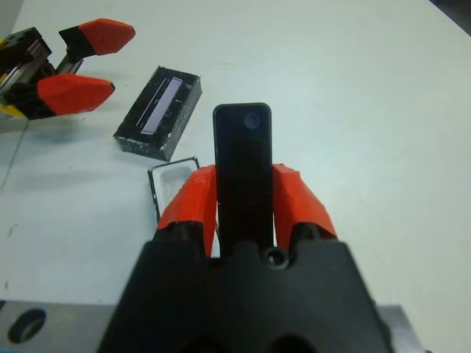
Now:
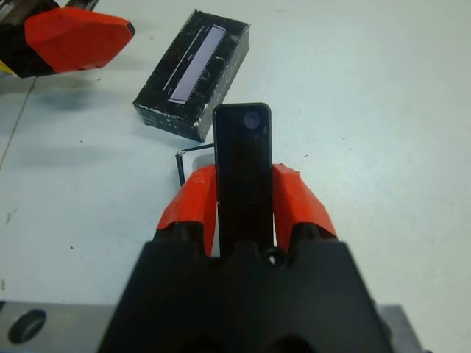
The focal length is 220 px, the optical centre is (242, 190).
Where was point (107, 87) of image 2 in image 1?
[90, 124]
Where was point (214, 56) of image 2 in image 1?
[174, 100]
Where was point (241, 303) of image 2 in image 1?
on the gripper
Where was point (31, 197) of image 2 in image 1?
[29, 213]
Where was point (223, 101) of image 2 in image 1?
[184, 131]
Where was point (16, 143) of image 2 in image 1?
[14, 172]
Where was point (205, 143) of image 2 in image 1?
[171, 161]
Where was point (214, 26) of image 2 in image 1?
[174, 78]
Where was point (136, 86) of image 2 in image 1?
[115, 123]
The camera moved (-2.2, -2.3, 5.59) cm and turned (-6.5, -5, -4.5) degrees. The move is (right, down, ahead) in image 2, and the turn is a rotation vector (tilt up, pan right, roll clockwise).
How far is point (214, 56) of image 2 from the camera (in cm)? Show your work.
Match in image 1: (174, 100)
Lens distortion: small
With the camera's turn undone = (174, 100) rotated by (6.5, 5, 4.5) degrees = (200, 67)
Disparity in x = 200 - 214 = -14 px
Pixels from centre = 200 - 242 = -42 px
Depth = (focal length * move right - pixels from centre * move ahead) / disparity = (220 * (-2.2) - (-42) * 5.59) / (-14) = (-484 - (-234.78)) / (-14) = -249.22 / (-14) = 17.8 cm
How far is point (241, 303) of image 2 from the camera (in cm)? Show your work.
Match in image 1: it moves with the camera, so can't triangulate
Depth by eye: about 4.8 cm
